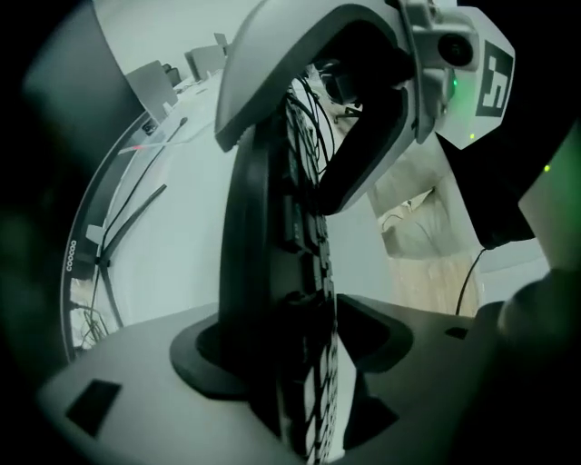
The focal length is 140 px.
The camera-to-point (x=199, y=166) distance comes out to 8.7 inches.
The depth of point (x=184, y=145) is 9.9 inches.
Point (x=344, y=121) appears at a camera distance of 49.1 inches.
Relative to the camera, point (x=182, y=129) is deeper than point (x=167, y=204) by 3.3 inches.
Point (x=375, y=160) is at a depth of 3.1 inches.
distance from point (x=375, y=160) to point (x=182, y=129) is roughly 19.7 inches
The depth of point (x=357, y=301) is 3.5 inches.
